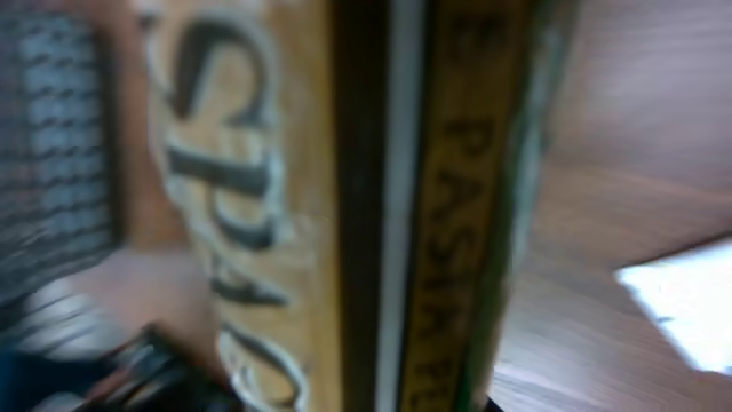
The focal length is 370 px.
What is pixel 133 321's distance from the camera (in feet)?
2.051

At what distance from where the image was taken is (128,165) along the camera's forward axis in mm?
556

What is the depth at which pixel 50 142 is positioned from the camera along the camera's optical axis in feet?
1.480

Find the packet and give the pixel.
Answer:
(287, 206)

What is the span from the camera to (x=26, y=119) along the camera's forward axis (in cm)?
42.7

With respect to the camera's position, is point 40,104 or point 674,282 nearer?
point 674,282

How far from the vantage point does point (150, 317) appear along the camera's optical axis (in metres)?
0.593

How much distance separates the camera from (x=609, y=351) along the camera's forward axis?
0.258 metres

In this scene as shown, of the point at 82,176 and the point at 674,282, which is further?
the point at 82,176

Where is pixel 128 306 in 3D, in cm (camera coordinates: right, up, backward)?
(-39.8, -17.3, -62.5)

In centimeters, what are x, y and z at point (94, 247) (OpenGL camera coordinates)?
(-37.8, -6.1, -51.7)

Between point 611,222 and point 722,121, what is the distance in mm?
80

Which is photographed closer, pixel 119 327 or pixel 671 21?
pixel 671 21

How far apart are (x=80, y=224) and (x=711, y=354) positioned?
0.659 meters

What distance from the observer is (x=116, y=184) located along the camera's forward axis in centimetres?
53.6

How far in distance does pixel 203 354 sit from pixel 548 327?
46.1cm

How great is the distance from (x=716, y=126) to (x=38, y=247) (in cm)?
66.1

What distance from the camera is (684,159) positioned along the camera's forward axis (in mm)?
222
